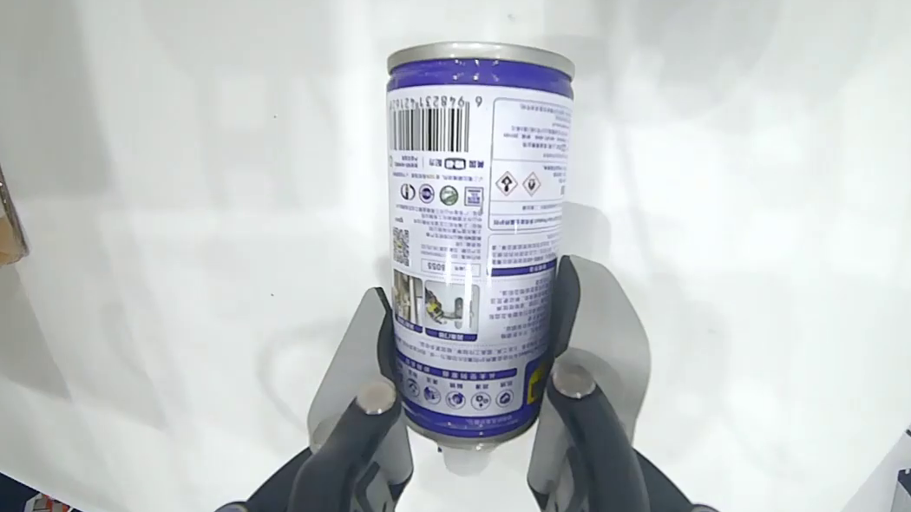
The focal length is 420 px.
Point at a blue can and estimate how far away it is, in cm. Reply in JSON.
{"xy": [478, 118], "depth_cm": 8.4}
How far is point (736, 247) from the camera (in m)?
0.123
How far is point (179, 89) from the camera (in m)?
0.143
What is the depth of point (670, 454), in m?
0.156
